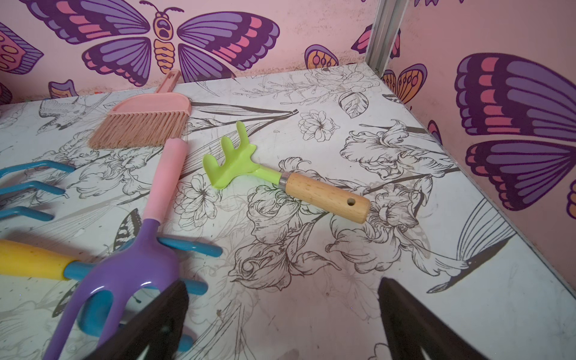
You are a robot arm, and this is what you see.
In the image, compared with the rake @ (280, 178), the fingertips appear lower.
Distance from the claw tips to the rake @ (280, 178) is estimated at 12.8 centimeters.
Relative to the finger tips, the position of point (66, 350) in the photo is lower.
